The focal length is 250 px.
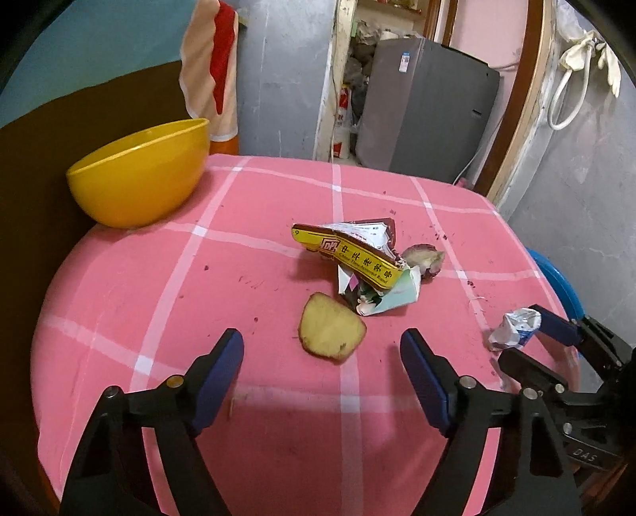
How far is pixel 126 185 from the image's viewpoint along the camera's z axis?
11.6 centimetres

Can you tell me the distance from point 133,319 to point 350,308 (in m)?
0.129

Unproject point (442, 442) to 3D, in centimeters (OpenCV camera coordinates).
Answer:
(6.2, 8.9, 8.8)

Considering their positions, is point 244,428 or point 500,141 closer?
point 244,428

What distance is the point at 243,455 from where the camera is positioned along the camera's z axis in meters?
0.078

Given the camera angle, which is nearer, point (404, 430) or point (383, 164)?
point (404, 430)

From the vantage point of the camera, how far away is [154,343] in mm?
102

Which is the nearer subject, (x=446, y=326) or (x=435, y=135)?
(x=446, y=326)

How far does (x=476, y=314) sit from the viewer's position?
152 mm

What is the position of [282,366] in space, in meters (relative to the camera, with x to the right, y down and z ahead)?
(-0.018, 0.049, 0.113)

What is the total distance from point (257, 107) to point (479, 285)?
0.609 meters

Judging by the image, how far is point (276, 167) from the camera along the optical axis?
0.813ft

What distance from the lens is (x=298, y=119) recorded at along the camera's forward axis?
21.50 inches

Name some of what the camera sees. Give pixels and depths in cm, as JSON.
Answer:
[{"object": "yellow bowl", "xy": [139, 174], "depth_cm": 11.7}, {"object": "pink checked tablecloth", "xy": [198, 301], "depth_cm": 12.7}, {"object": "potato slice", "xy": [332, 331], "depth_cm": 12.1}, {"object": "grey appliance", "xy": [425, 111], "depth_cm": 82.5}, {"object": "brownish peel", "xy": [424, 258], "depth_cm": 16.3}, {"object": "torn yellow carton", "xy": [357, 258], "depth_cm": 13.4}]

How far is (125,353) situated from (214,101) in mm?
412

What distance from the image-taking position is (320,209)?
8.36 inches

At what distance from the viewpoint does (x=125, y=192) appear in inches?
4.67

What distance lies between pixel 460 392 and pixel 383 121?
1.255m
